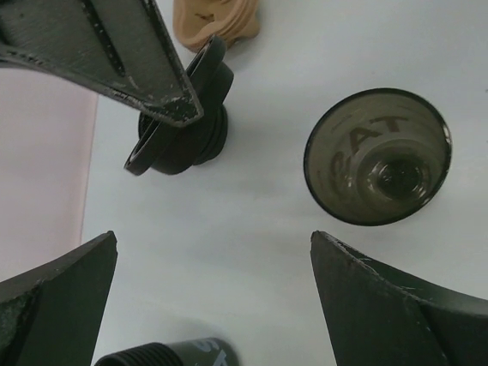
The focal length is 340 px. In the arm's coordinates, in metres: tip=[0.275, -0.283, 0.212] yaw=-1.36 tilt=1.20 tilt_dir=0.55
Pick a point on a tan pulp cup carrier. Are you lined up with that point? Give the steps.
Tan pulp cup carrier: at (202, 16)
Going straight down, the gripper lands at: (358, 254)
Gap right in the image ≈ -0.143 m
Gap up in the image ≈ 0.291 m
Image right, in the arm's axes = (cos(yaw), sin(yaw)) = (cos(-1.36), sin(-1.36)) = (0.209, -0.978)
Image up, in the arm's axes = (-sin(yaw), cos(yaw)) = (0.978, 0.209)
Move = gap right · image right + gap up · image up = -0.143 · (0.209, -0.978) + 0.291 · (0.978, 0.209) = (0.255, 0.201) m
Target = tip + move = (0.275, -0.283) + (0.255, 0.201) = (0.530, -0.082) m
Length of the move = √(0.255² + 0.201²) = 0.325 m
Lined up (within 0.02 m)? 0.325 ≥ 0.02, so no
